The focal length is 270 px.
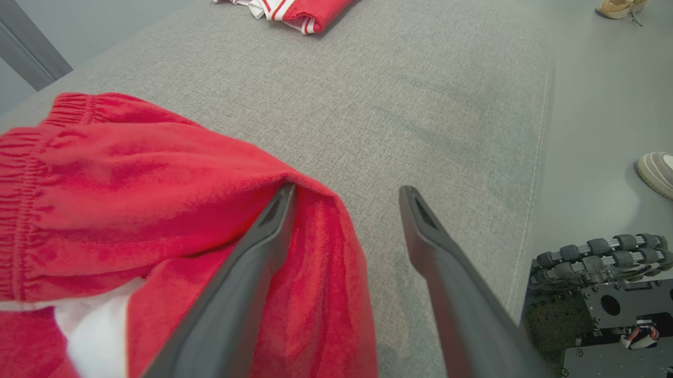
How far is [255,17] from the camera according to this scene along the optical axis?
11.38 inches

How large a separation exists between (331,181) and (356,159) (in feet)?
0.08

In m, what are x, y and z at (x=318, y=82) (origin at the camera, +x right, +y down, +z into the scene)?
(-0.015, -0.091, 0.223)

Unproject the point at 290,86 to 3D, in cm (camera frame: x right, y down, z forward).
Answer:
(-3.8, -8.7, 22.0)

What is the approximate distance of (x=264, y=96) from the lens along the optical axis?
0.21m

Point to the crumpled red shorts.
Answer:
[128,183]

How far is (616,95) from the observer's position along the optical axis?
66.2cm

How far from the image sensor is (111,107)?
0.14 meters

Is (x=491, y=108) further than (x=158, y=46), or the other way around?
(x=158, y=46)

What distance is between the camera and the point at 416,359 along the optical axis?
13.3 centimetres

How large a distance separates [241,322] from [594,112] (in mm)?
908

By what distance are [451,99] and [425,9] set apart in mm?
159

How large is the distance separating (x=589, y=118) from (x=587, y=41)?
1.362 feet

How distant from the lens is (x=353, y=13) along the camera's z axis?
0.960ft

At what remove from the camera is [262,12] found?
0.28 m

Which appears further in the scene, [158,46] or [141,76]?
[158,46]

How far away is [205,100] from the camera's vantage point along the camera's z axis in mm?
210

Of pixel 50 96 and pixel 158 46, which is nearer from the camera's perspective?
pixel 50 96
